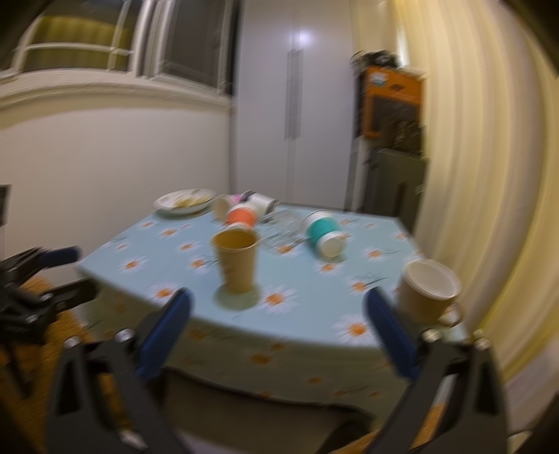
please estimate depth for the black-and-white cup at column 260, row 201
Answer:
about 57.9cm
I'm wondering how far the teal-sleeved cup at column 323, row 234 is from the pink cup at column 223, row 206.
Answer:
about 28.4cm
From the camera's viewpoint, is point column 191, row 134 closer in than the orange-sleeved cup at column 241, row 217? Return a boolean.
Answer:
false
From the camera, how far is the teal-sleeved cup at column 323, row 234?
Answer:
about 42.5cm
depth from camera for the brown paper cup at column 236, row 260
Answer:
about 29.8cm
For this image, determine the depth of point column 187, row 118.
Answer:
about 108.1cm
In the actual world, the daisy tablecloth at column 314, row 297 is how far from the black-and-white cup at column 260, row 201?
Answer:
about 32.8cm
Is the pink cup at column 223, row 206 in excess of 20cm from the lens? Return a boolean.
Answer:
true
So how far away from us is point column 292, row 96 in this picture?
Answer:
about 147.7cm
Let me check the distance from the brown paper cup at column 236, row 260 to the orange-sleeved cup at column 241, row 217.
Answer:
about 18.6cm
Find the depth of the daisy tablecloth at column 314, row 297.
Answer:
about 33.1cm
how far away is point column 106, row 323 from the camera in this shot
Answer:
about 36.9cm
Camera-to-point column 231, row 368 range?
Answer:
about 32.2cm
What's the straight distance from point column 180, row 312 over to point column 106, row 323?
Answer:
about 50.3cm
